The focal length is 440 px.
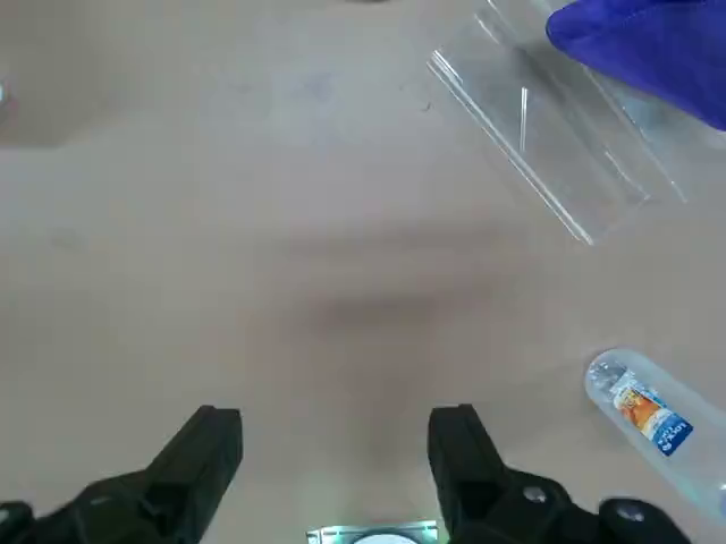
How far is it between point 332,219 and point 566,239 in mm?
290

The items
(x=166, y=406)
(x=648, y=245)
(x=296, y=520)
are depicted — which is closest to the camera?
(x=648, y=245)

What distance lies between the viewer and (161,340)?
1.876ft

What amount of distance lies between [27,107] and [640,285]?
76.8 cm

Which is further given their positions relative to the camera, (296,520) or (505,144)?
(296,520)

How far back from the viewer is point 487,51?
485 millimetres

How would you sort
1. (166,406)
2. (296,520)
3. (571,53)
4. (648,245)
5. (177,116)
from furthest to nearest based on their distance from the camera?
(296,520) > (166,406) > (648,245) > (177,116) > (571,53)

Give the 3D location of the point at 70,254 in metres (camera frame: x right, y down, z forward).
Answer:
(-0.367, -0.028, 0.540)

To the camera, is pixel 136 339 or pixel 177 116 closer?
pixel 177 116

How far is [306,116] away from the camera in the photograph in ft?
1.64

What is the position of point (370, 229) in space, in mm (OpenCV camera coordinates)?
(5, -58, 536)

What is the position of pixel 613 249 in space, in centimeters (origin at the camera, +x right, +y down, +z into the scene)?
(30.9, -3.4, 54.7)

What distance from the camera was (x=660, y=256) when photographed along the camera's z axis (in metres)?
0.55

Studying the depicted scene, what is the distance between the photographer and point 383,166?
0.52 metres

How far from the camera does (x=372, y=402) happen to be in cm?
59.9

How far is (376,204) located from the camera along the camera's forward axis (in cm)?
52.9

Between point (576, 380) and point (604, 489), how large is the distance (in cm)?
19.1

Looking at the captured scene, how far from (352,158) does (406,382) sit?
0.30 m

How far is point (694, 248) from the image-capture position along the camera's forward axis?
0.55 metres

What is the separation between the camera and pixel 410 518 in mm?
653

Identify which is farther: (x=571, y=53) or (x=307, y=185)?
(x=307, y=185)

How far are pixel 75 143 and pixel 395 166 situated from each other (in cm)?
37.4

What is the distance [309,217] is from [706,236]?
494 millimetres
